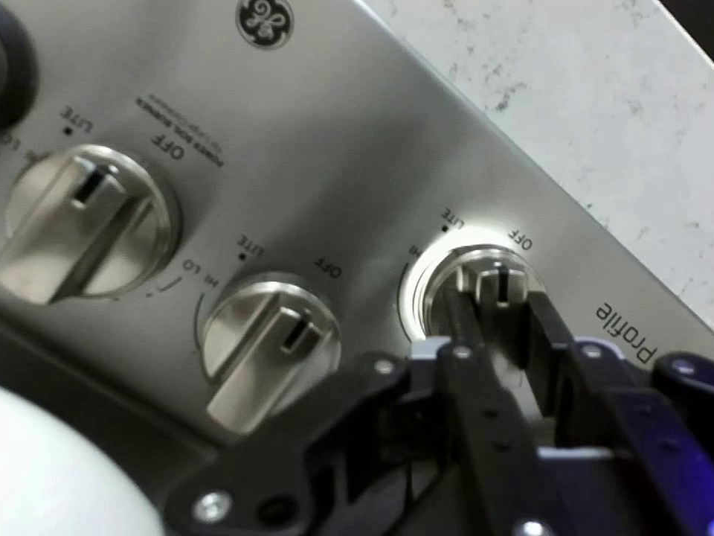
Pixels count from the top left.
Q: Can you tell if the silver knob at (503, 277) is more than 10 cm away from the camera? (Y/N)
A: Y
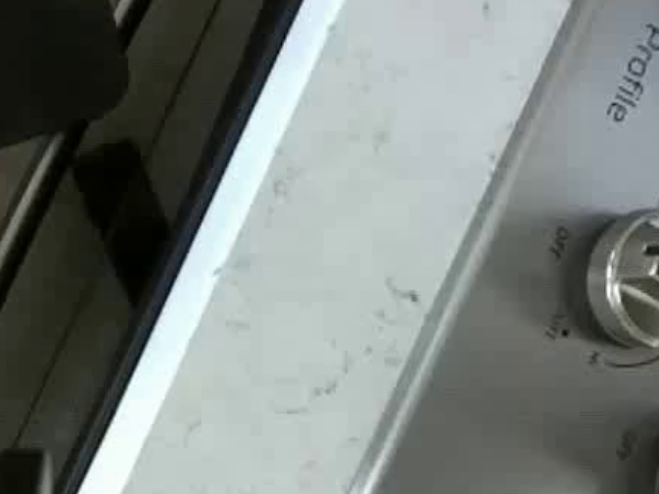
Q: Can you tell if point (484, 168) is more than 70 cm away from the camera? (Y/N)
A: N
